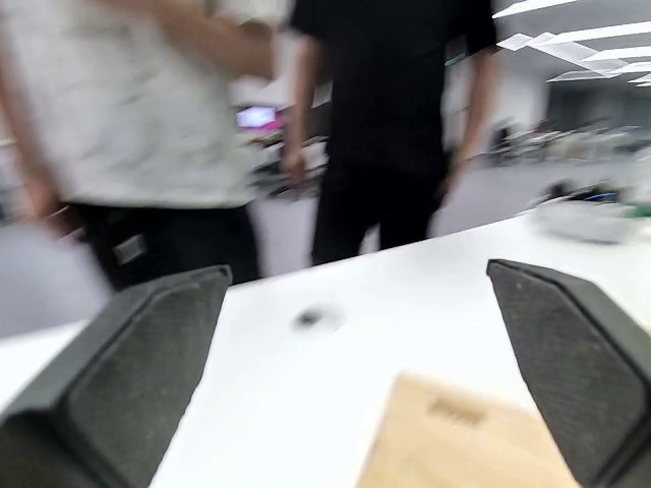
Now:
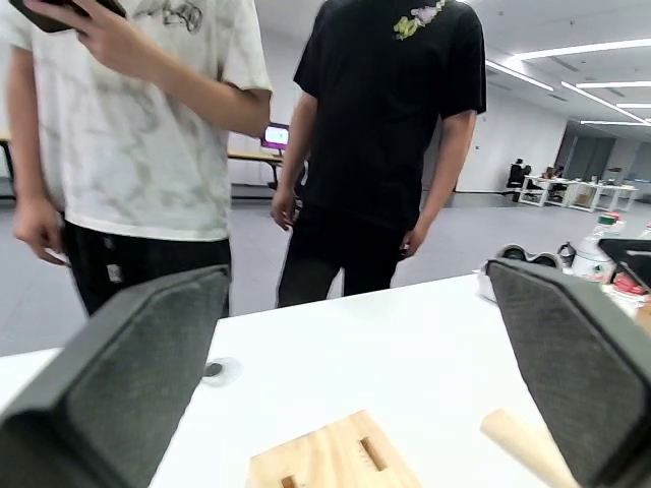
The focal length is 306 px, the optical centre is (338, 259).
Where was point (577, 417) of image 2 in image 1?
on the gripper
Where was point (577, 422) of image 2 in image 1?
on the gripper
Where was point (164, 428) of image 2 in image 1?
on the gripper
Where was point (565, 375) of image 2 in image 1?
on the gripper
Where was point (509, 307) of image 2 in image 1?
on the gripper
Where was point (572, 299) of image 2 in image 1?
on the gripper
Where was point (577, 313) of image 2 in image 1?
on the gripper
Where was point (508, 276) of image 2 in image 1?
on the gripper
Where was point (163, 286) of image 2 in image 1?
on the gripper
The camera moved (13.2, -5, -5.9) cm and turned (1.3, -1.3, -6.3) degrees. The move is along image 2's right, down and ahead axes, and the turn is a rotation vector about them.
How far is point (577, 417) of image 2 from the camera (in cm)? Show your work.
Match in image 1: it moves with the camera, so can't triangulate
Depth ≈ 6.2 cm
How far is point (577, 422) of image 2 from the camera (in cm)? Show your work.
Match in image 1: it moves with the camera, so can't triangulate
Depth ≈ 6.2 cm
